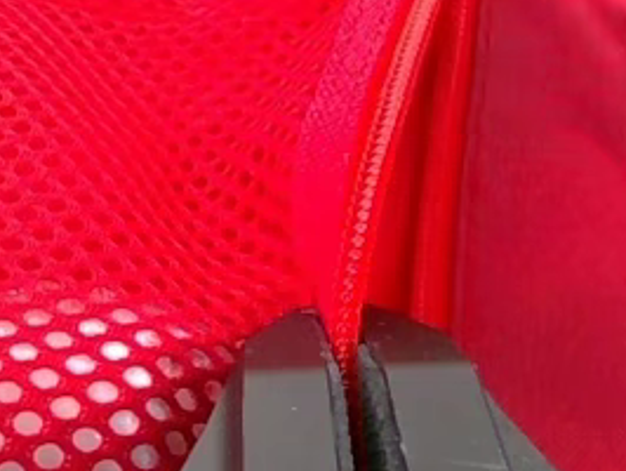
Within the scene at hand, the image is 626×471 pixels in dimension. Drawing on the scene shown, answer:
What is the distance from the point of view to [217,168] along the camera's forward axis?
0.120 meters

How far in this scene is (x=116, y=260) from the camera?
0.107 metres

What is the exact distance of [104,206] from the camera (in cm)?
11.2

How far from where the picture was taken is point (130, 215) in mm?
113

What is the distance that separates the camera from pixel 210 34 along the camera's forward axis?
13.8 cm

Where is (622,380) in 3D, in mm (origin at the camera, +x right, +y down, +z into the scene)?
(41, 20, 127)

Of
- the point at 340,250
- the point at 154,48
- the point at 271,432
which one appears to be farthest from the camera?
the point at 154,48

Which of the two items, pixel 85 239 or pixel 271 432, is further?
pixel 85 239

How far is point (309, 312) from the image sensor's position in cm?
9.5

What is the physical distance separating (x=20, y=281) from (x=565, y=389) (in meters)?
0.069

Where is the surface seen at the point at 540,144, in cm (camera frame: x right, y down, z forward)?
(3.3, -1.3, 13.8)

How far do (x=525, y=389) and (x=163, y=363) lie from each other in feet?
0.153

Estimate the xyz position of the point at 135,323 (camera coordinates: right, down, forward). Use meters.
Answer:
(-0.019, 0.010, 0.100)

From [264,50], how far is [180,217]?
3.4cm

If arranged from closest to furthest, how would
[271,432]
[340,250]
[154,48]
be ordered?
[271,432], [340,250], [154,48]

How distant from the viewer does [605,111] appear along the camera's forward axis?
153 mm

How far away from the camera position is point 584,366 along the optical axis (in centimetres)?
12.4

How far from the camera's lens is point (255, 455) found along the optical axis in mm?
68

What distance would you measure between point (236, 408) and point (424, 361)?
0.053 feet

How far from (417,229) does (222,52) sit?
4.4 cm

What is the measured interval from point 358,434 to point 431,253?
0.040 meters

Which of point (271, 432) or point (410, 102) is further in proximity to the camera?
point (410, 102)

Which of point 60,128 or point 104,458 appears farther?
point 60,128
